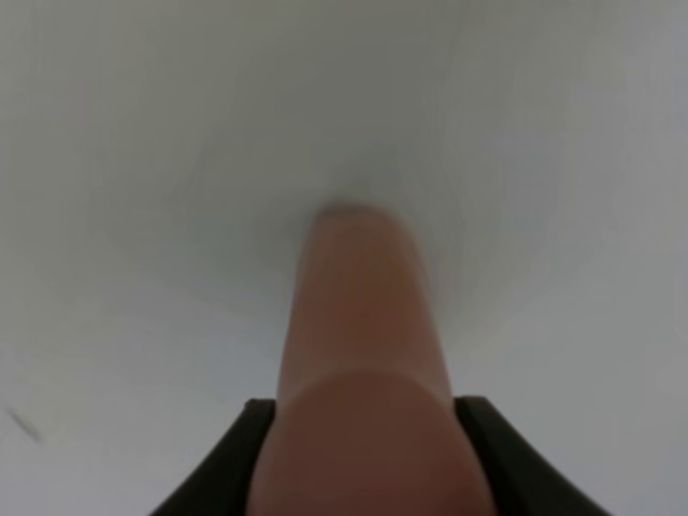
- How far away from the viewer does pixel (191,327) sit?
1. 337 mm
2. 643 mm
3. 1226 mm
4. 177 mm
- 4
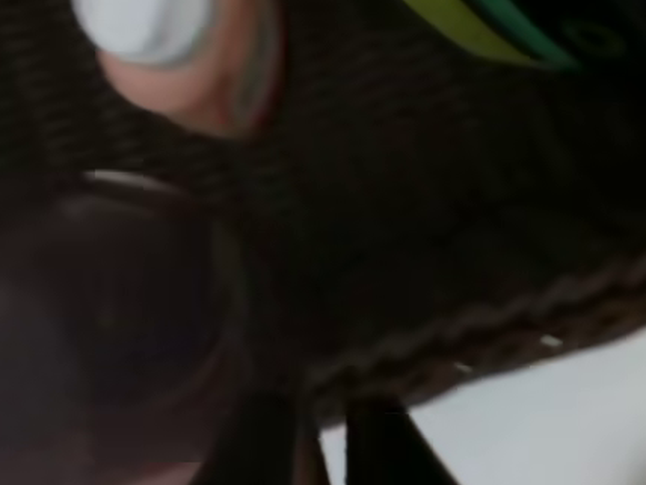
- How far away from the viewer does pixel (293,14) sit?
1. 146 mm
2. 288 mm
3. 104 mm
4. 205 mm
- 2
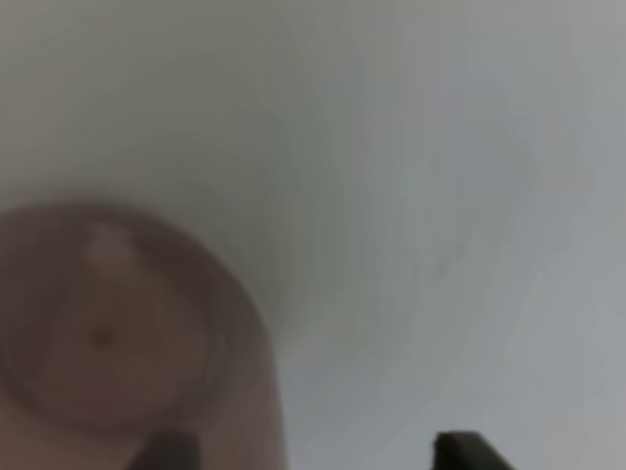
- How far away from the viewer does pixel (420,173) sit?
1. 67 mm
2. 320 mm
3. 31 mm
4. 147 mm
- 4
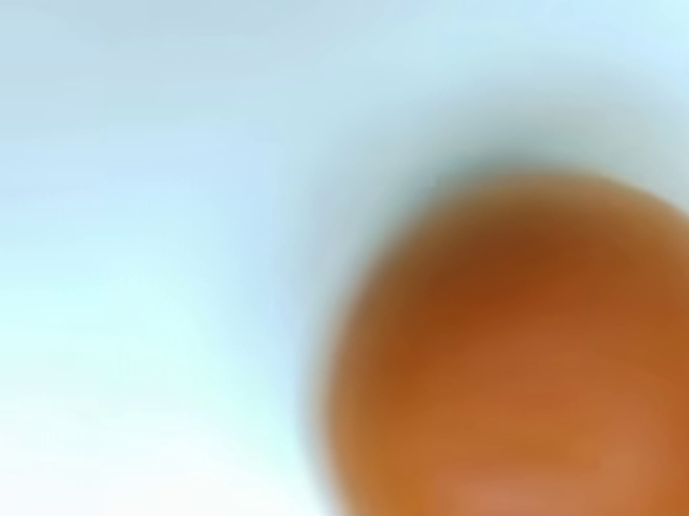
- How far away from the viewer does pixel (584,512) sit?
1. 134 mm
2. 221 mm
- 2
